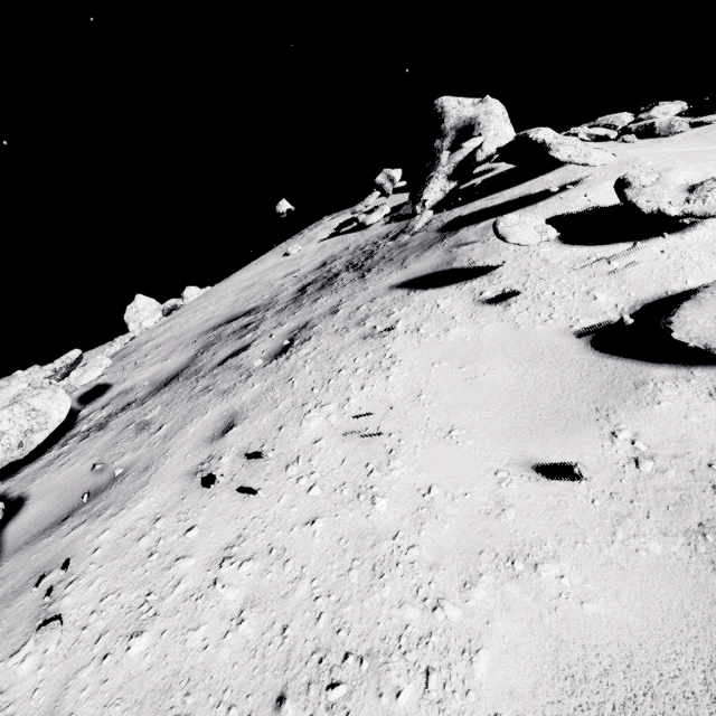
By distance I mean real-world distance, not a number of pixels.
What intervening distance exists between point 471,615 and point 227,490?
1614 millimetres

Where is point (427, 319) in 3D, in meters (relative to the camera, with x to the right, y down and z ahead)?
(0.64, -0.36, 3.30)

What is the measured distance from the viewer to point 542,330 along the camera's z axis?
2725 millimetres

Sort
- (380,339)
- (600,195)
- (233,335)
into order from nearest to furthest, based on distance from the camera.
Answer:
(380,339) < (600,195) < (233,335)

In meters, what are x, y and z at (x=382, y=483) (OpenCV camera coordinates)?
(0.13, 0.71, 2.01)

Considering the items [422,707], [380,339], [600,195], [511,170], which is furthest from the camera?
[511,170]

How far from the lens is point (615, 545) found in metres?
1.40

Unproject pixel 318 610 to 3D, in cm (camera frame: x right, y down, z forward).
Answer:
(-17, 105, 149)

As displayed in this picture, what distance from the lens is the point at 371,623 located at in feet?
4.56

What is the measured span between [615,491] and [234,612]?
177cm

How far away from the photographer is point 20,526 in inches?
119

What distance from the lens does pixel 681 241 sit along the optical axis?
3.16 meters

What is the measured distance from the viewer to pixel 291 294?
262 inches

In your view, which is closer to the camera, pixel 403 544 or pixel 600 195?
pixel 403 544

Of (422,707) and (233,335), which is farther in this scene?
(233,335)

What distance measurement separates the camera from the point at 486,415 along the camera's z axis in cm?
223

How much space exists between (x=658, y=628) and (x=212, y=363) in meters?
4.90

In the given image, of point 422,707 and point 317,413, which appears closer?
point 422,707

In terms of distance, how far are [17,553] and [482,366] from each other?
3.68 metres

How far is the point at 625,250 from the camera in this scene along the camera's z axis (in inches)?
130

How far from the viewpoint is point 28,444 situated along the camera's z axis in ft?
12.4

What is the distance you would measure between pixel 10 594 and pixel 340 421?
2.24 metres

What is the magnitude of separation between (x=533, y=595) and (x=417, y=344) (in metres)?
1.99
